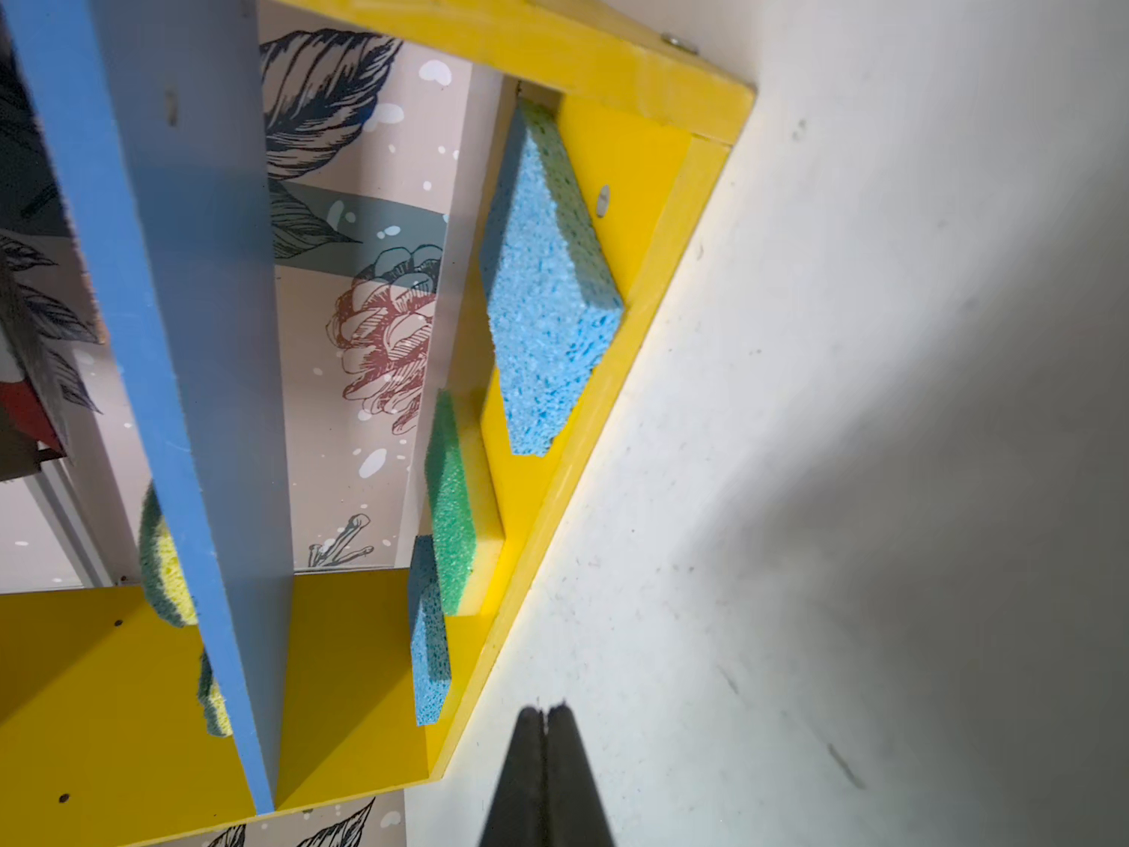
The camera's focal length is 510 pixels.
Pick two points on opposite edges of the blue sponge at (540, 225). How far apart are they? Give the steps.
Physical size: about 12.1 cm
Edge pixels: (520, 101), (572, 409)
Size in the image = sqrt((572 - 520)^2 + (409 - 101)^2) = 312 px
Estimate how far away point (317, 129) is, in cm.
45.9
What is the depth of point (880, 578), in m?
0.092
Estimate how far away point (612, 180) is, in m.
0.163
